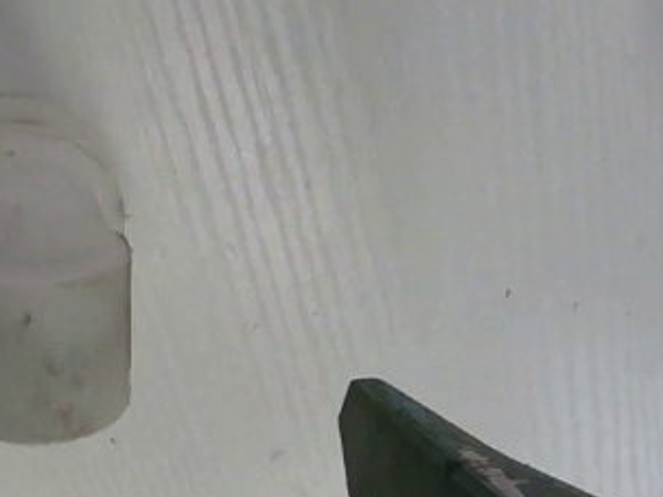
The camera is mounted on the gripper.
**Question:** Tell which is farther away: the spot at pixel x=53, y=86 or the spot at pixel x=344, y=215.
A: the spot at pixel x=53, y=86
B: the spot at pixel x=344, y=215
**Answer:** B: the spot at pixel x=344, y=215

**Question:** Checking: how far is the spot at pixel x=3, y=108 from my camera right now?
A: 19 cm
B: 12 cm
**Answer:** A: 19 cm

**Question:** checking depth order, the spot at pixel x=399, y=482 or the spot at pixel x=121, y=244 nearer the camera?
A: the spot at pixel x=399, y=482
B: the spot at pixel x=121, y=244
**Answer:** A: the spot at pixel x=399, y=482

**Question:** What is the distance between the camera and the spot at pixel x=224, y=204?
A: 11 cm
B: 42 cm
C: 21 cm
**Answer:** C: 21 cm

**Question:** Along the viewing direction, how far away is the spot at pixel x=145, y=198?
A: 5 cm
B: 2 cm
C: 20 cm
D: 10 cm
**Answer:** C: 20 cm

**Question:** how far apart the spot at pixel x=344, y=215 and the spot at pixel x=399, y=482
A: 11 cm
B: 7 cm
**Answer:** A: 11 cm

